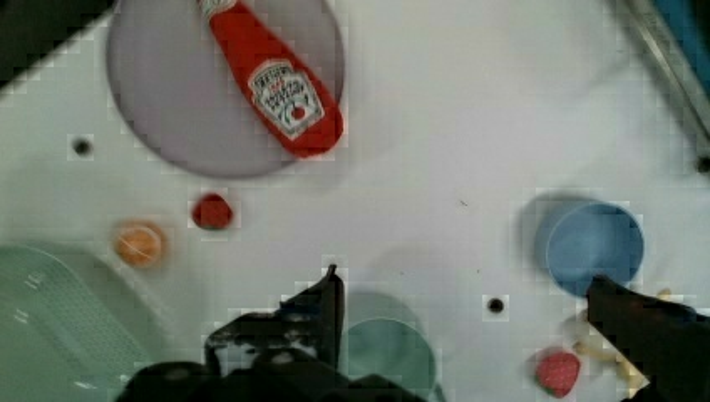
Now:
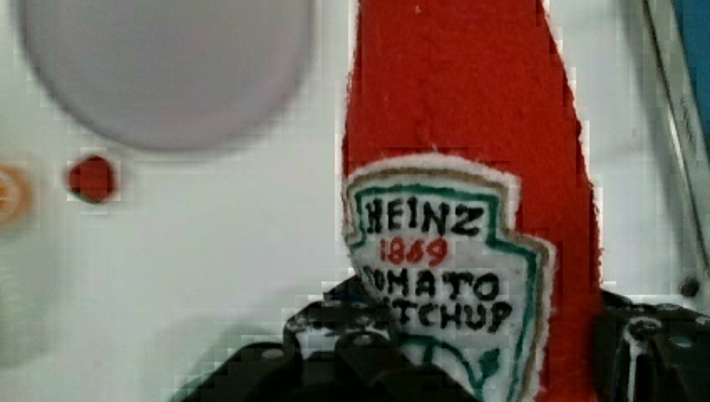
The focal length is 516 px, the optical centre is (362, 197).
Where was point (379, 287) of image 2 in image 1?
moved
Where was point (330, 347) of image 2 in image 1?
on the gripper
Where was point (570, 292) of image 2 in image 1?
moved
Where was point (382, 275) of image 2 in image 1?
moved
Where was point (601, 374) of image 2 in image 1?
on the gripper
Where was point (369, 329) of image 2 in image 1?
on the gripper
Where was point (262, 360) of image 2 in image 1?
on the gripper
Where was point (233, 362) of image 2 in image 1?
on the gripper
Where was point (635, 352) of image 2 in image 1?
on the gripper
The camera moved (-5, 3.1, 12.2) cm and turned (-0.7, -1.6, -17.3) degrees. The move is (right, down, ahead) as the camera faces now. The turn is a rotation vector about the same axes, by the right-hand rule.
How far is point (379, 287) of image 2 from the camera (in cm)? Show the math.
Match in image 1: it moved, so can't triangulate
Estimated depth ≈ 14.1 cm
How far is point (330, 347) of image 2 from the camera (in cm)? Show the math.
Match in image 1: it moves with the camera, so can't triangulate
Estimated depth ≈ 11.1 cm
